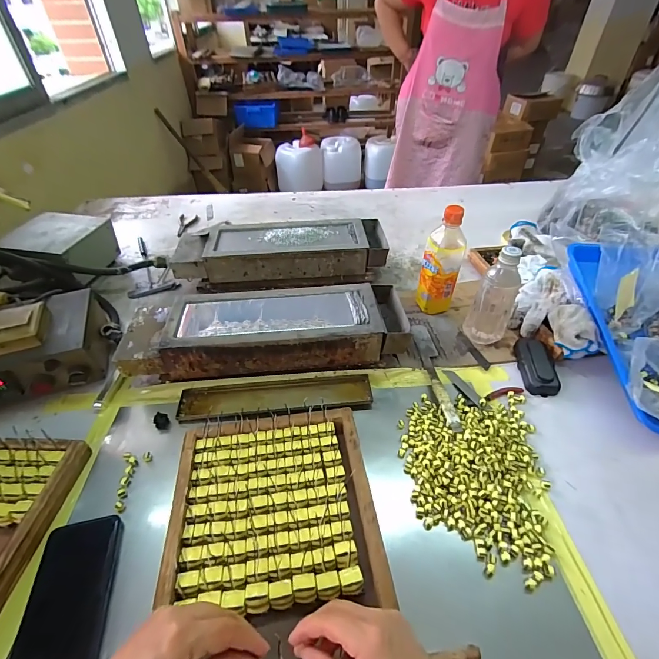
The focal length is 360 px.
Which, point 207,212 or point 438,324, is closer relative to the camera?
point 438,324

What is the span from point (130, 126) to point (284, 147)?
1193 millimetres

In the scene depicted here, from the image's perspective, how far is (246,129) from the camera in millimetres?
2509

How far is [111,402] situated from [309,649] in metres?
0.462

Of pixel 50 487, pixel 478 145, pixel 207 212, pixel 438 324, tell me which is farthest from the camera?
pixel 478 145

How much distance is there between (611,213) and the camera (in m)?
0.847

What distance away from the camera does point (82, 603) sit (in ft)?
1.208

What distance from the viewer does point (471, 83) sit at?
4.349 ft

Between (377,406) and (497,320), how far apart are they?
256 mm

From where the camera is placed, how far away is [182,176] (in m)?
2.156

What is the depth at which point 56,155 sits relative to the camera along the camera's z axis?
116.8 cm

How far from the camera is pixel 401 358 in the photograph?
2.051ft

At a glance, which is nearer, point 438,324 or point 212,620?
point 212,620

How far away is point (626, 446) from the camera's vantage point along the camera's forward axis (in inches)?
19.83

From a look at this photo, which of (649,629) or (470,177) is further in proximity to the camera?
(470,177)

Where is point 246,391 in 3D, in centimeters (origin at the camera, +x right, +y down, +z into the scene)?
(-13.5, 10.1, 57.7)

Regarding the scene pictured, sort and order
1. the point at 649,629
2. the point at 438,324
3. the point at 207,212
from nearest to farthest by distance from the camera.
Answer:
the point at 649,629
the point at 438,324
the point at 207,212

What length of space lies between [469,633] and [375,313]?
40.1 centimetres

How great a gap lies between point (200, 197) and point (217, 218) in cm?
16.9

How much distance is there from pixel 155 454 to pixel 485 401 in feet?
1.615

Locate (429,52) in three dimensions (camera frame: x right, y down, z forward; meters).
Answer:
(0.354, -0.984, 1.262)

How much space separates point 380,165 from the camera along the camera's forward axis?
2.566 metres

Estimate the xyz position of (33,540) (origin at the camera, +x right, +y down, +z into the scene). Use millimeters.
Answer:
(-340, 242, 409)
